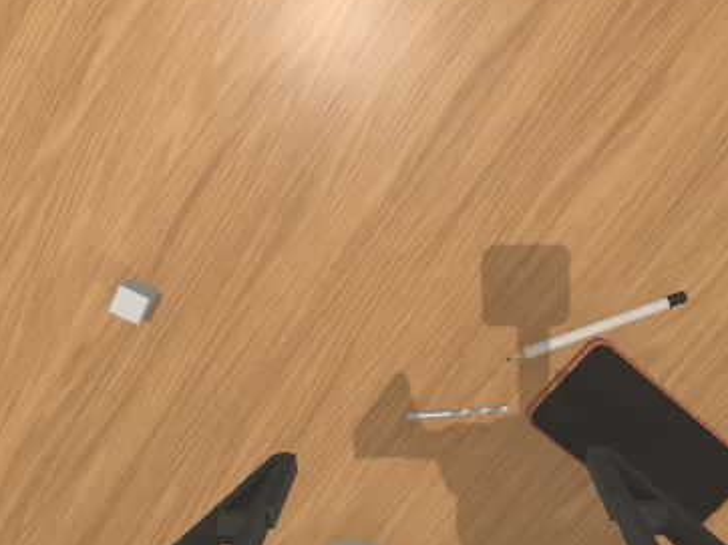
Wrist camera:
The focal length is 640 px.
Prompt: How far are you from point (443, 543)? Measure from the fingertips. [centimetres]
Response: It measures 28.9cm.

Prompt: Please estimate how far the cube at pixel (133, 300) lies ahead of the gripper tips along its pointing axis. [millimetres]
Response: Estimated 196mm.

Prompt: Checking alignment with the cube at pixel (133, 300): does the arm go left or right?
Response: Left, that's it.

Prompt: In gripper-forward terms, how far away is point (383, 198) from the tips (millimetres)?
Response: 217mm in the pointing direction.

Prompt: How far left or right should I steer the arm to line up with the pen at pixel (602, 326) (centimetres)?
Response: For the pen at pixel (602, 326): 10.0cm right.

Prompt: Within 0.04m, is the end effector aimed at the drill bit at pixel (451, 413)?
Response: No.

